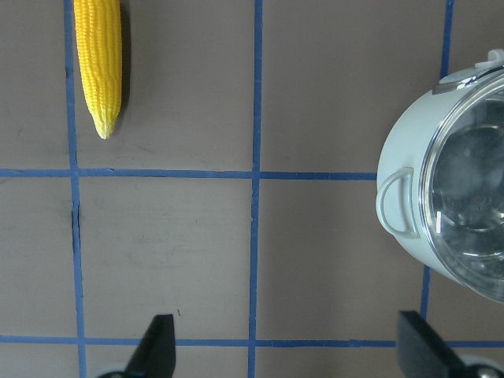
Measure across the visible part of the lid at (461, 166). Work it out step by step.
True span ~ 18.2 cm
Endpoints: (461, 99), (461, 282)
Span in pixels = 282 - 99 = 183 px
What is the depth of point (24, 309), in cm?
50.3
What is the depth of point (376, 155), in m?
0.482
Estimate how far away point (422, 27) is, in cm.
46.3
